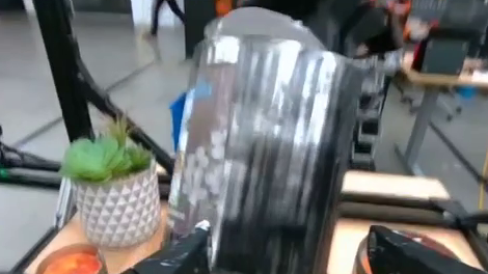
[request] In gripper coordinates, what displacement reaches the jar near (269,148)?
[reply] Left 6 mm, up 26 mm and forward 16 mm
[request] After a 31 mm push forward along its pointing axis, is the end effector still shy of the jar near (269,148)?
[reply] No
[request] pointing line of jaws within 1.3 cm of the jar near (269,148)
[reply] No
